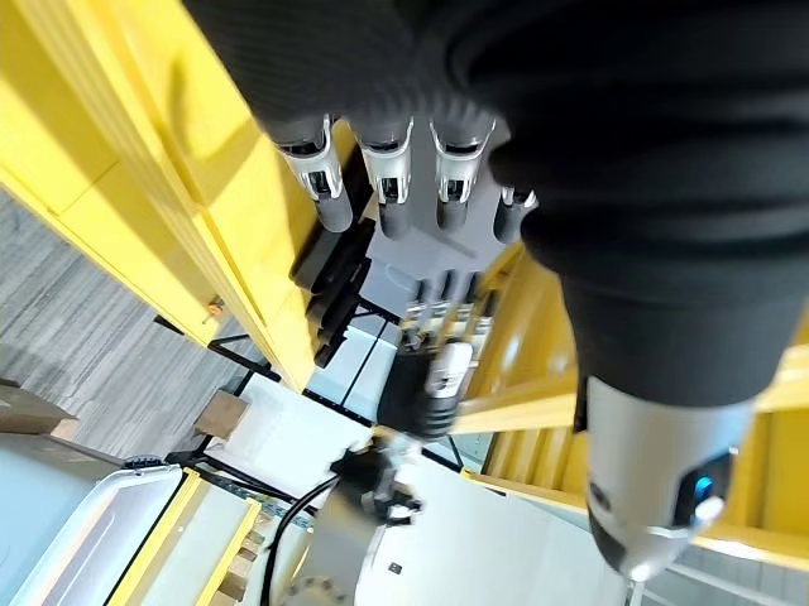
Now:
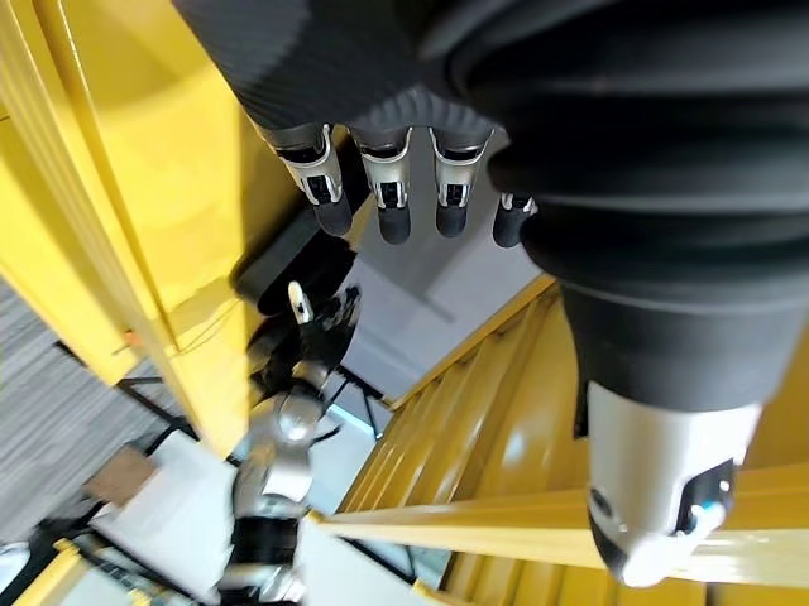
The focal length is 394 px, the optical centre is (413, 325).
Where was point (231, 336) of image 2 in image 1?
[295, 305]
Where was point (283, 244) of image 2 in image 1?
[322, 246]
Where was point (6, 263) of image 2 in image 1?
[123, 273]
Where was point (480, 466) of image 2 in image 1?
[485, 382]
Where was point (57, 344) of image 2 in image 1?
[156, 319]
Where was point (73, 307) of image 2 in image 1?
[170, 294]
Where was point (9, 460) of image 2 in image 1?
[139, 411]
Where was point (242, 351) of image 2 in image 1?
[303, 314]
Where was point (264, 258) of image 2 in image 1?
[311, 258]
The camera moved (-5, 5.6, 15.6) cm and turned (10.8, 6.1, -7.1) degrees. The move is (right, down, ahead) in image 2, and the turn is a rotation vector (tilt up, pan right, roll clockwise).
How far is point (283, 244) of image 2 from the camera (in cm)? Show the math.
Same point in image 1: (322, 246)
Lens distortion: small
Corrected for the turn = (322, 246) rotated by (-10.8, -6.1, 7.1) degrees = (285, 307)
Parallax in y = 307 - 244 = 63 px
Pixels from centre = 307 - 325 = -18 px
Depth = (focal length * move down - pixels from centre * move ahead) / parallax = (394 * 5.6 - (-18) * 15.6) / 63 = (2206.4 - (-280.8)) / 63 = 2487.2 / 63 = 39.5 cm
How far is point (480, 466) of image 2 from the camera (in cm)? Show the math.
Same point in image 1: (485, 382)
Lens distortion: small
Corrected for the turn = (485, 382) rotated by (-10.8, -6.1, 7.1) degrees = (432, 466)
Parallax in x = 432 - 480 = -48 px
Pixels from centre = 432 - 413 = 19 px
Depth = (focal length * move right - pixels from centre * move ahead) / parallax = (394 * (-5) - 19 * 15.6) / (-48) = (-1970 - 296.4) / (-48) = -2266.4 / (-48) = 47.2 cm
